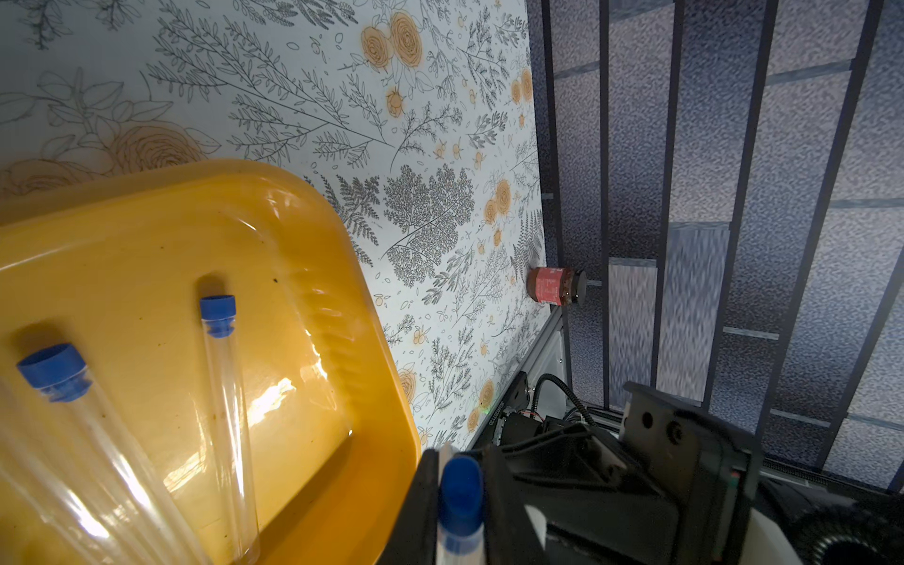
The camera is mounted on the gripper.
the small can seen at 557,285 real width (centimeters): 5
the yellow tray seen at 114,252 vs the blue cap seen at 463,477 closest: blue cap
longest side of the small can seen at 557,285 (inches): 4
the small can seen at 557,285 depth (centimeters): 50
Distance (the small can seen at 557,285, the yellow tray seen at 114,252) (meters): 0.47
